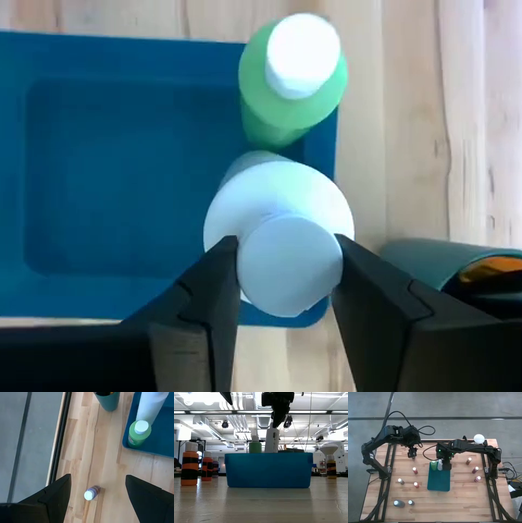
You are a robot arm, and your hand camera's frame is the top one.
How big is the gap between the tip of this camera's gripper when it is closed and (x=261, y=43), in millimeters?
92

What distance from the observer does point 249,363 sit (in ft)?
0.996

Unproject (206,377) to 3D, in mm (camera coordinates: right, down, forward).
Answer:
(-10, 32, 62)

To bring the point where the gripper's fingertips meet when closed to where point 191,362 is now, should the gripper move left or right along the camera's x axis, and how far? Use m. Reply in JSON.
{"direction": "left", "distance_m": 0.020}

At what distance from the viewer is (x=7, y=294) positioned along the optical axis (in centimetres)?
25.9

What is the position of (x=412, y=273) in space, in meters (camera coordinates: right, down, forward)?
(0.092, 0.047, 0.216)

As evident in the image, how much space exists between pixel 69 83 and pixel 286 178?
0.259m

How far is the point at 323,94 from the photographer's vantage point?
15.7 centimetres

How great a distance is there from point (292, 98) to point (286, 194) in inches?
2.11

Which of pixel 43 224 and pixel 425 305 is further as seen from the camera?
pixel 43 224

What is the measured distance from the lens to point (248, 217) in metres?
0.110

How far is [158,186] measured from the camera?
295 mm

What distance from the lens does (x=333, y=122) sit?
0.236m

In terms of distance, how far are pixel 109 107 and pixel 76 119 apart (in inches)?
1.14

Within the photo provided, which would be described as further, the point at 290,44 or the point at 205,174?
the point at 205,174

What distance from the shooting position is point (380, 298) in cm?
7.0

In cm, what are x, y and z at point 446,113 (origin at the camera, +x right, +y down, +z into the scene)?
(15.8, -7.0, 30.0)

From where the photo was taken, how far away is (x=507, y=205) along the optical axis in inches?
11.99

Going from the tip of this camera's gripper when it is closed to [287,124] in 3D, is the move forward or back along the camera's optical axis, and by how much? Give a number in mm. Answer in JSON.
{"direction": "forward", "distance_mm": 53}

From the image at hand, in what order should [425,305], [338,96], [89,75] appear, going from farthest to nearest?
[89,75], [338,96], [425,305]

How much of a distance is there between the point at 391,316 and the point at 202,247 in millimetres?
245

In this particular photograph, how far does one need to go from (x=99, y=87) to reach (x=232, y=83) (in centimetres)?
11.1

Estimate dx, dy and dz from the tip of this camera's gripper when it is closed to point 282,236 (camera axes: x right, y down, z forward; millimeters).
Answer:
(-4, -8, -22)

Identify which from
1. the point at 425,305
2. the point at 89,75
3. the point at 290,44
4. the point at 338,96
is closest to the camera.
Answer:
the point at 425,305

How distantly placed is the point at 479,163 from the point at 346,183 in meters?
0.117

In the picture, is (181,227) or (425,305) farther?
(181,227)

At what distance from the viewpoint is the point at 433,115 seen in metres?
0.300
